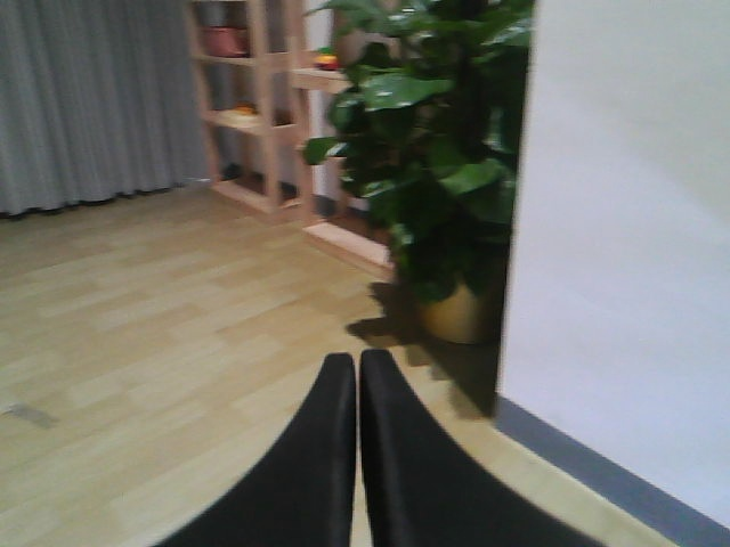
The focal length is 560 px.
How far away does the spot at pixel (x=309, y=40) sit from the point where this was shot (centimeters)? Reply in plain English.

Along the camera's viewing axis, the spot at pixel (x=309, y=40) is 254 centimeters out.

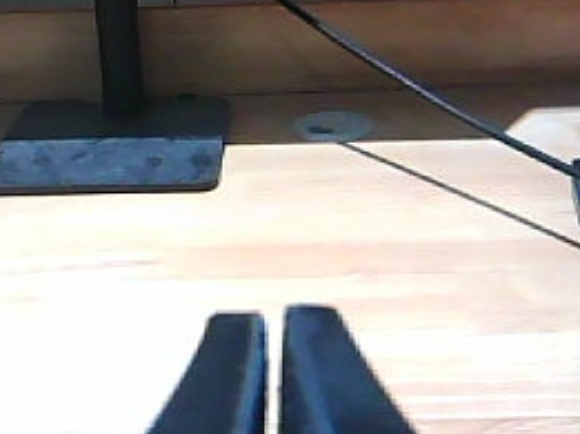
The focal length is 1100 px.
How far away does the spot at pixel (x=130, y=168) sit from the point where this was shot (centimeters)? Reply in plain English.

Along the camera's viewing axis, the spot at pixel (x=130, y=168) is 79 centimeters out.

